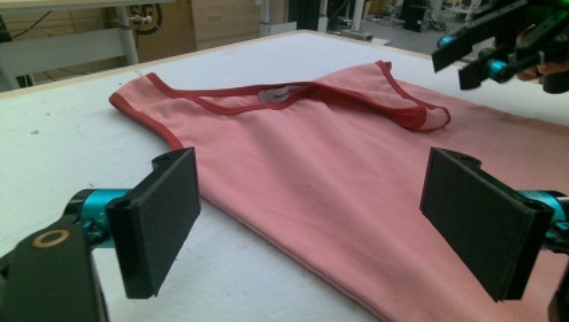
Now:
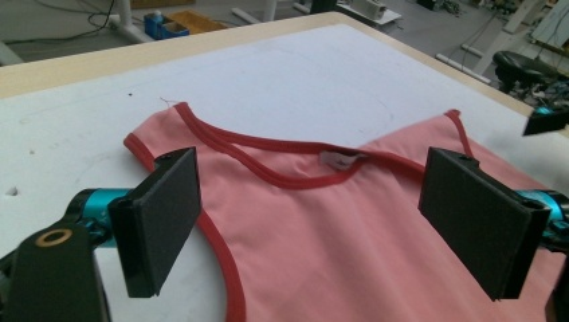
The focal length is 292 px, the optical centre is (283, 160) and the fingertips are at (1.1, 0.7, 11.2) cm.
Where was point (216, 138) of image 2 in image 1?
[178, 92]
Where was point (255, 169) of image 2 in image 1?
[206, 106]
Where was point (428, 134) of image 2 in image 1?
[352, 73]
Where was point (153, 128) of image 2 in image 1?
[130, 88]
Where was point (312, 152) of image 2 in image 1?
[251, 93]
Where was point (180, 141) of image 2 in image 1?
[151, 96]
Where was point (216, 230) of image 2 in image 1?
[174, 135]
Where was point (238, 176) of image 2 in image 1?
[194, 112]
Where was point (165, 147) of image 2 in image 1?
[141, 102]
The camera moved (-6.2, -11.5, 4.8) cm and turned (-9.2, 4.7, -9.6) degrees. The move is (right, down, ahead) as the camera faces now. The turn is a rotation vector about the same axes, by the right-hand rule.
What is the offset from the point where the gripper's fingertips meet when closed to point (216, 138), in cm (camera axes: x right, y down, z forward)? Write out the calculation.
In image 1: (178, 92)
Lens distortion: small
With the camera's turn undone = (178, 92) rotated by (9.2, -4.7, 9.6) degrees = (161, 16)
Shift in y = 16 - 138 = -122 px
Pixels from centre = 16 - 160 = -144 px
Depth = (focal length * move down - pixels from centre * move ahead) / shift = (292 * (-11.5) - (-144) * 4.8) / (-122) = (-3358 - (-691.2)) / (-122) = -2666.8 / (-122) = 21.9 cm
Right of the camera = (x - centre x) * depth / focal length = (216 - 283) * 21.9 / 292 = -5.0 cm
Down from the camera = (y - centre y) * depth / focal length = (138 - 160) * 21.9 / 292 = -1.6 cm
Offset = (right, down, depth) - fingertips = (-5.0, -1.6, 21.9) - (1.1, 0.7, 11.2) = (-6.1, -2.3, 10.7) cm
Would closing now pinch that exact spot? no
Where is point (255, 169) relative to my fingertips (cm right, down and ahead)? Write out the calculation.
In image 1: (206, 106)
Lens distortion: small
With the camera's turn undone = (206, 106) rotated by (9.2, -4.7, 9.6) degrees = (190, 38)
Shift in y = 38 - 169 = -131 px
Pixels from centre = 38 - 160 = -122 px
Depth = (focal length * move down - pixels from centre * move ahead) / shift = (292 * (-11.5) - (-122) * 4.8) / (-131) = (-3358 - (-585.6)) / (-131) = -2772.4 / (-131) = 21.2 cm
Right of the camera = (x - centre x) * depth / focal length = (255 - 283) * 21.2 / 292 = -2.0 cm
Down from the camera = (y - centre y) * depth / focal length = (169 - 160) * 21.2 / 292 = 0.7 cm
Offset = (right, down, depth) - fingertips = (-2.0, 0.7, 21.2) - (1.1, 0.7, 11.2) = (-3.1, 0.0, 10.0) cm
Would closing now pinch that exact spot? no
